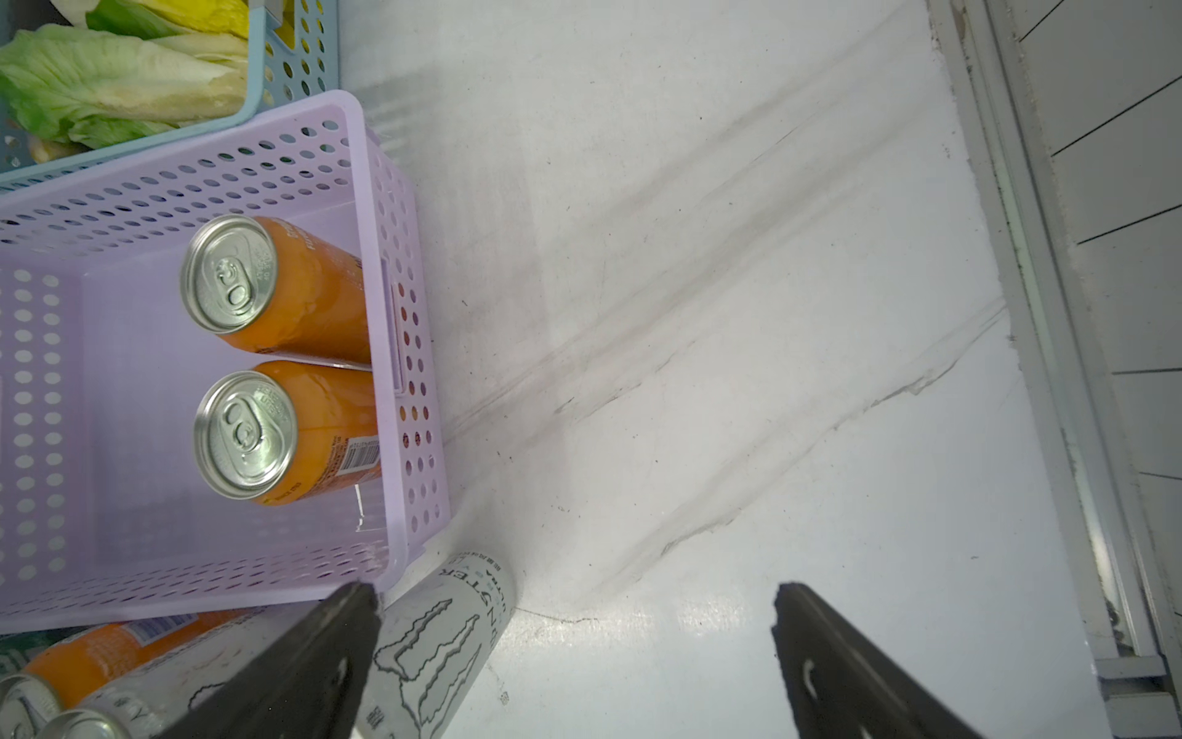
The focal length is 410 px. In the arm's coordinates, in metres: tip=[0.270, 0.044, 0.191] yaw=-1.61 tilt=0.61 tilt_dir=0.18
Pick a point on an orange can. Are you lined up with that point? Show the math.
Orange can: at (273, 288)
Spot straight below the gripper: (621, 489)
Gap right in the picture ≈ -0.154 m
Gap up in the picture ≈ 0.097 m
Picture right, in the arm's axes = (cos(yaw), sin(yaw)) = (cos(-1.61), sin(-1.61)) = (-0.039, -0.999)
Picture up, in the arm's axes = (-sin(yaw), cos(yaw)) = (0.999, -0.039)
Move = gap right · picture right + gap up · picture up = -0.154 · (-0.039, -0.999) + 0.097 · (0.999, -0.039) = (0.103, 0.150) m
Target = tip + move = (0.270, 0.044) + (0.103, 0.150) = (0.373, 0.194) m
Distance to move = √(0.103² + 0.150²) = 0.182 m
Lined up (within 0.02 m)? 0.182 ≥ 0.02, so no
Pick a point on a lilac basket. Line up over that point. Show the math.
Lilac basket: at (120, 537)
Spot straight below the gripper: (621, 489)
Gap right in the picture ≈ -0.395 m
Gap up in the picture ≈ -0.045 m
Picture right, in the arm's axes = (cos(yaw), sin(yaw)) = (cos(-1.61), sin(-1.61)) = (-0.039, -0.999)
Picture up, in the arm's axes = (-sin(yaw), cos(yaw)) = (0.999, -0.039)
Move = gap right · picture right + gap up · picture up = -0.395 · (-0.039, -0.999) + (-0.045) · (0.999, -0.039) = (-0.030, 0.396) m
Target = tip + move = (0.270, 0.044) + (-0.030, 0.396) = (0.240, 0.440) m
Distance to move = √((-0.030)² + 0.396²) = 0.397 m
Already lined up (within 0.02 m)? 0.397 ≥ 0.02, so no
